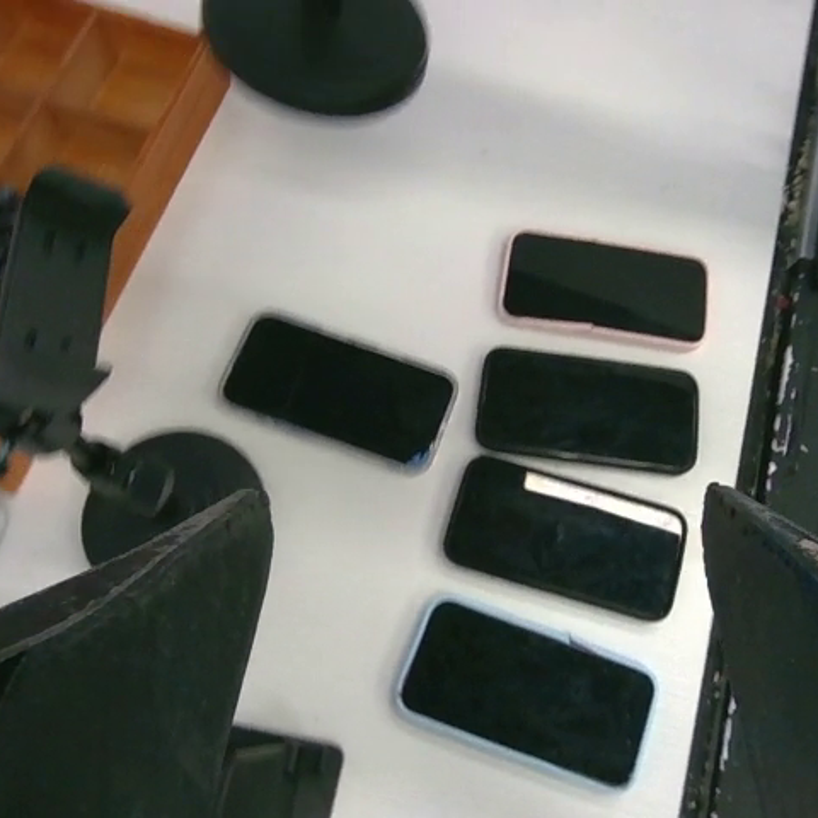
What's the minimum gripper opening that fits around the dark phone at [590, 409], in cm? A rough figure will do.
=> 7 centimeters
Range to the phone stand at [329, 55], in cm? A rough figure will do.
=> 58 centimeters
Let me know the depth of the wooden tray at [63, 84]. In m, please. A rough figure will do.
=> 0.52 meters
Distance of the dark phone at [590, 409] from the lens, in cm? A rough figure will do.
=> 50 centimeters
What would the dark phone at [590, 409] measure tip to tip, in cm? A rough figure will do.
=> 15 centimeters
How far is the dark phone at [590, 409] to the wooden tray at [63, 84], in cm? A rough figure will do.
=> 44 centimeters
